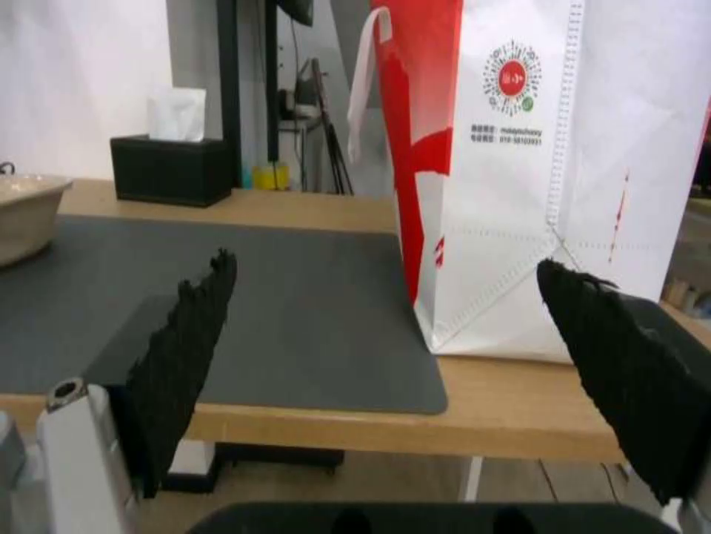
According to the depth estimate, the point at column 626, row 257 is 0.317 metres from the camera.
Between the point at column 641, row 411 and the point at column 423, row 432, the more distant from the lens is the point at column 423, row 432.
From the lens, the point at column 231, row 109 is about 0.973 metres away.
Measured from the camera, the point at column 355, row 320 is 0.412 metres away.
